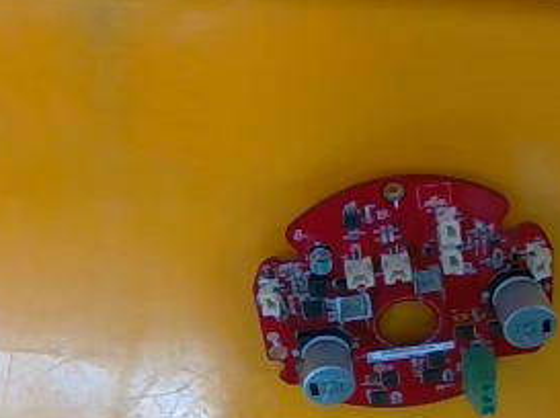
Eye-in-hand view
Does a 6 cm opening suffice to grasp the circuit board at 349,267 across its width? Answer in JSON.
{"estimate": false}
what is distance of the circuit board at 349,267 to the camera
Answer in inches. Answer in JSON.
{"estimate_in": 10}
